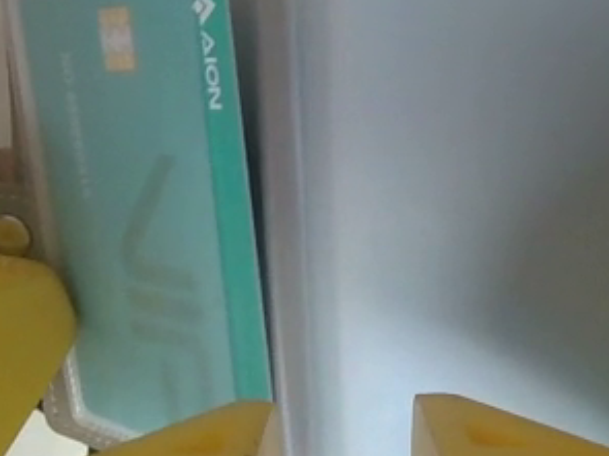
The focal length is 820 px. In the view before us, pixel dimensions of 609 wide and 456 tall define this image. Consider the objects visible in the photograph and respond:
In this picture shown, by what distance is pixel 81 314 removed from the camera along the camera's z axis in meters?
0.163

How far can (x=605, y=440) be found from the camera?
10.4 cm

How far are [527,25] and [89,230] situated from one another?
93 mm

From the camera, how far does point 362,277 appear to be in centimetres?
12.1

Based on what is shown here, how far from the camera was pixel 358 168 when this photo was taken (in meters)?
0.118

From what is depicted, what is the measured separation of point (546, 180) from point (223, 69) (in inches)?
2.10

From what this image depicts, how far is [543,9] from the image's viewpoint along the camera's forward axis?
9.8cm

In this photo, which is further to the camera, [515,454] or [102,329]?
[102,329]

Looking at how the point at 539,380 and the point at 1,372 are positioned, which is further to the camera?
the point at 1,372

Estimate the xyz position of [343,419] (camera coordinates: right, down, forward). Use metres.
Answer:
(0.006, 0.029, 0.128)

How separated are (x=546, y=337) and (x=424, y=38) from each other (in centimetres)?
4.2

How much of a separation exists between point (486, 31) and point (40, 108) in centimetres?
9.4

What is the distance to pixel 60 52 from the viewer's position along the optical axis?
0.500ft

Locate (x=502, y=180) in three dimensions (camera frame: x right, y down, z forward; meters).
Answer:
(0.026, -0.006, 0.105)

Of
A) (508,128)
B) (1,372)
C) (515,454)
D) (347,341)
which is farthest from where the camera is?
(1,372)

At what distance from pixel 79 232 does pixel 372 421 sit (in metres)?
0.069

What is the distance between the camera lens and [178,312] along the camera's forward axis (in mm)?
145

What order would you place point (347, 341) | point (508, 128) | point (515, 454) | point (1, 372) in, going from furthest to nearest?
point (1, 372) > point (347, 341) > point (508, 128) > point (515, 454)

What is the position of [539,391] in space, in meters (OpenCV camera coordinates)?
(0.031, 0.021, 0.108)

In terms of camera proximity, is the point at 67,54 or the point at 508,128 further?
the point at 67,54

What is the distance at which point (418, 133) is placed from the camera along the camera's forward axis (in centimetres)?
11.1

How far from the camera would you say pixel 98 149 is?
0.495 feet

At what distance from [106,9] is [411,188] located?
0.068 metres
